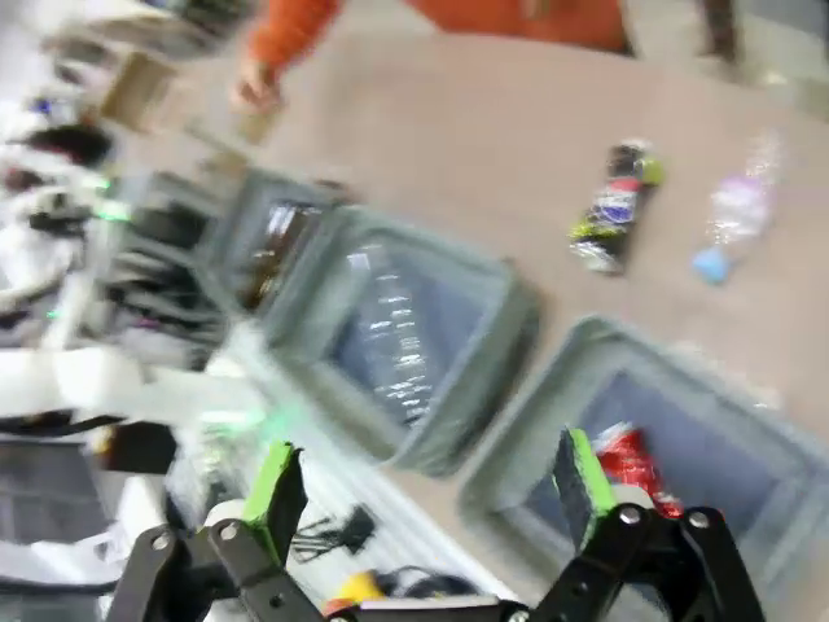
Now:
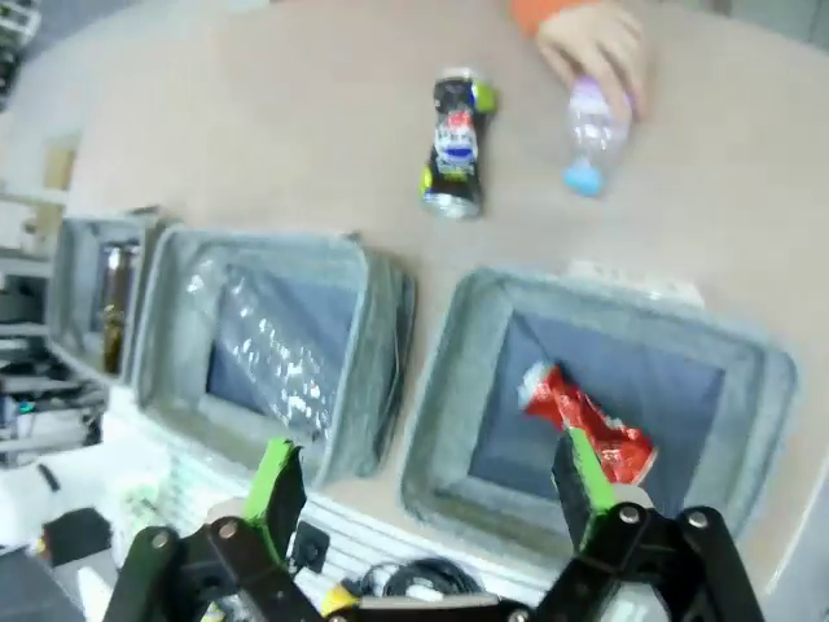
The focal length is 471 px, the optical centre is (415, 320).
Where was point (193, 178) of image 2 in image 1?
[377, 170]
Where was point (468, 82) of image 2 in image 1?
[638, 153]
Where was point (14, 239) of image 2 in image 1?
[190, 171]
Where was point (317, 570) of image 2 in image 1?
[353, 553]
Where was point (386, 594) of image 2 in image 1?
[405, 595]
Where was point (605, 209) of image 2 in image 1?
[724, 303]
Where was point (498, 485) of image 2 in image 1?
[546, 522]
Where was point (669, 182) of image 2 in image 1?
[787, 293]
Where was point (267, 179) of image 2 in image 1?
[441, 191]
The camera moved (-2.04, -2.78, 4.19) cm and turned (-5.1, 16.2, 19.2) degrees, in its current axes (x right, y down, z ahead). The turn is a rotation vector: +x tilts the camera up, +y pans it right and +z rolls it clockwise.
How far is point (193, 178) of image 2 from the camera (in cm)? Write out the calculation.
Match in image 1: (377, 170)
Lens distortion: too large to triangulate
Depth ≈ 57.2 cm
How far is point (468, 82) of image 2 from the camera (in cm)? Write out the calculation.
Match in image 1: (638, 153)
Lens distortion: too large to triangulate
Depth ≈ 37.5 cm
